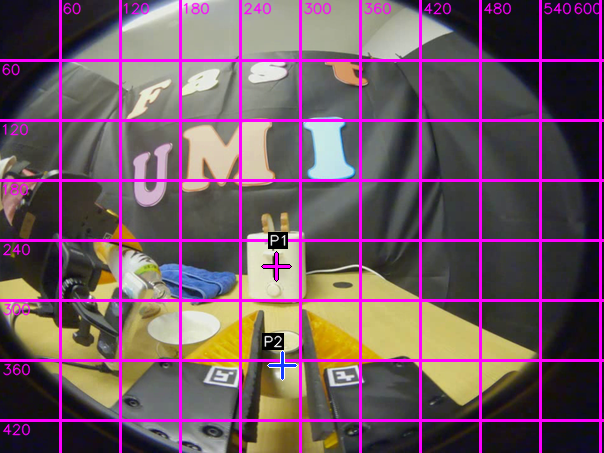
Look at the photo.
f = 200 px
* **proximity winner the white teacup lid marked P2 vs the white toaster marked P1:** the white teacup lid
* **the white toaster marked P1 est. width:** 13.6 centimeters
